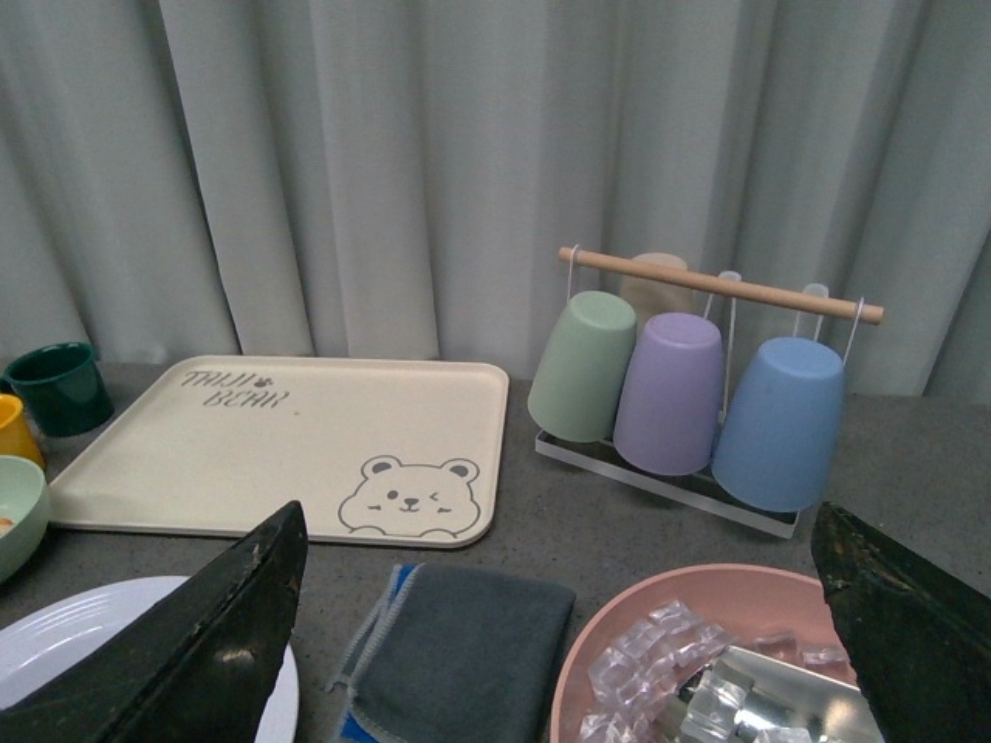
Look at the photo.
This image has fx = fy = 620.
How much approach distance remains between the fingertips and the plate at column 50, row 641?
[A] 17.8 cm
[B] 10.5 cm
A
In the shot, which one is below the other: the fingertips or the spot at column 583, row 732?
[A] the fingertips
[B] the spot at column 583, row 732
B
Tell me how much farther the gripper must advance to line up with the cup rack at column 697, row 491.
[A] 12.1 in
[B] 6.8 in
A
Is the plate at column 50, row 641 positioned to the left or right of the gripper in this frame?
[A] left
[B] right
A
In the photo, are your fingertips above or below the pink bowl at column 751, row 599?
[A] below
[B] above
B
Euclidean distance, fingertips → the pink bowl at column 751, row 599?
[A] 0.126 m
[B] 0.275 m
B
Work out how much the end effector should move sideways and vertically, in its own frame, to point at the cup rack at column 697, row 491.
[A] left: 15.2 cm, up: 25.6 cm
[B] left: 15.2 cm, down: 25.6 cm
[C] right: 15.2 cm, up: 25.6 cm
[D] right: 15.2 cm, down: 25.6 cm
D
